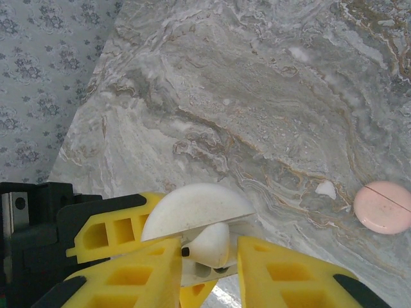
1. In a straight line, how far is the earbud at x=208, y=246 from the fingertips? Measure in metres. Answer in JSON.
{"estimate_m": 0.005}
